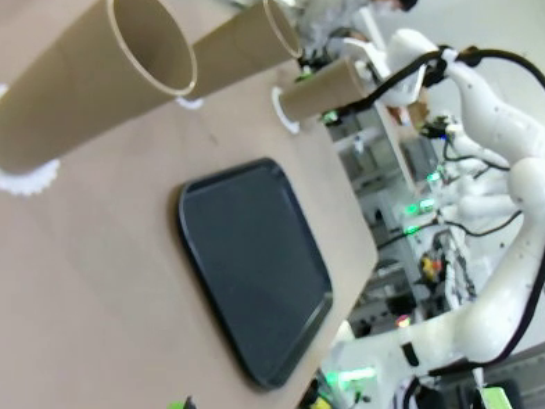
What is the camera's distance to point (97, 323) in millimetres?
389

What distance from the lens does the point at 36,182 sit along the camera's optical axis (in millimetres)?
384

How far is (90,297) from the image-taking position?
1.292 feet

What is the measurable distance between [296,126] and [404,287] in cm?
194.1

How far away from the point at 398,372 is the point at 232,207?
2.065 ft

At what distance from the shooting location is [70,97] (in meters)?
0.304

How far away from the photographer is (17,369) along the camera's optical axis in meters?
0.305

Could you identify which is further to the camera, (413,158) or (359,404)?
(413,158)

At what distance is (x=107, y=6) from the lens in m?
0.277

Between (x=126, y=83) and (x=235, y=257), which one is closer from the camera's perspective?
(x=126, y=83)

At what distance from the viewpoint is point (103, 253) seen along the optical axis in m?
0.425

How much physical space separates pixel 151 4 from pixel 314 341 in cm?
53.7

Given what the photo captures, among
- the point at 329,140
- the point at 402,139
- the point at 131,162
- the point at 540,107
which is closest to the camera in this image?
the point at 131,162

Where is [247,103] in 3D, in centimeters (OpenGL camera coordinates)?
(-4.2, 16.9, -83.4)

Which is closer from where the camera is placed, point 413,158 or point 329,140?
point 329,140

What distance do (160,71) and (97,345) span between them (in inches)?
8.58

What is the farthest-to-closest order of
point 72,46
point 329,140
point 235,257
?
point 329,140 → point 235,257 → point 72,46

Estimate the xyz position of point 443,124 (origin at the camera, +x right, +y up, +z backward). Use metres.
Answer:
(0.899, 0.435, -2.562)

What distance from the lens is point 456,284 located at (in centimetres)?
261.8

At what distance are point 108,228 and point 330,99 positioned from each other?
0.626 m

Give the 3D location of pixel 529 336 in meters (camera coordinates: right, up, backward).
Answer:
(1.232, -0.625, -2.161)

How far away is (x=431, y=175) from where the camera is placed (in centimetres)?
262.0

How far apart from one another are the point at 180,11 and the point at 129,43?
42.7cm
